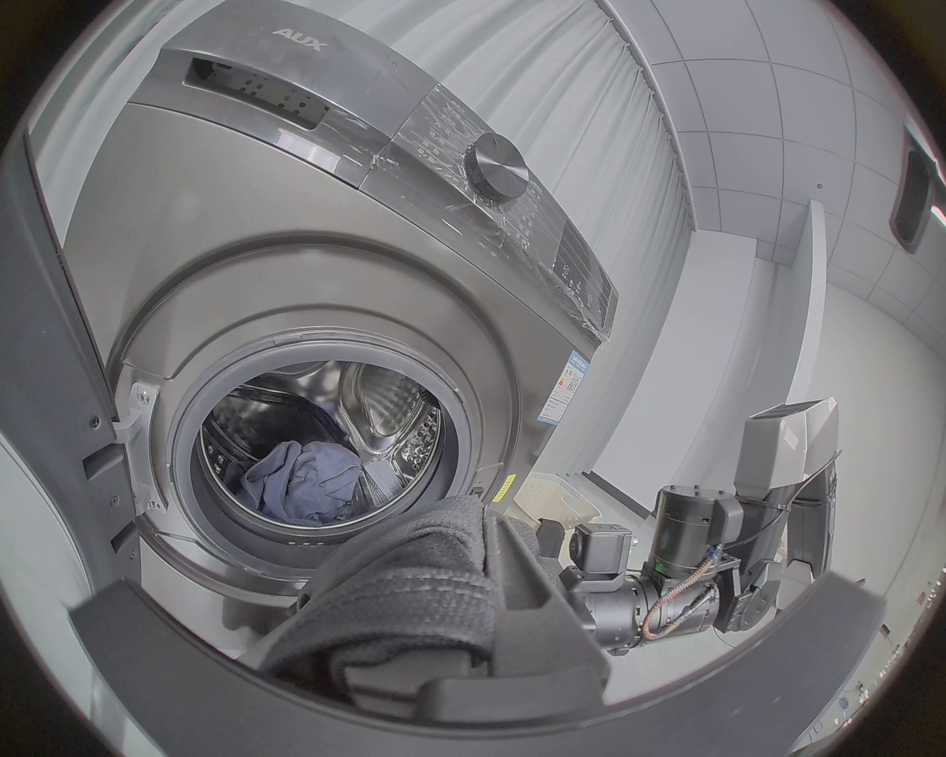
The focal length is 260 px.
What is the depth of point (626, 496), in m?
1.993
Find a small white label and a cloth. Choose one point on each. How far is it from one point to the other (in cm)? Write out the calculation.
Small white label: at (573, 371), depth ≈ 36.3 cm
Cloth: at (297, 485), depth ≈ 36.5 cm
Difference across the image ≈ 48.7 cm
Depth difference = 36.5 − 36.3 = 0.2 cm
Distance = √(difference across the image² + depth difference²) = √(48.7² + 0.2²) = 48.7 cm
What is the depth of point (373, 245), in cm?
16.3
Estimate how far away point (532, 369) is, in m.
0.307
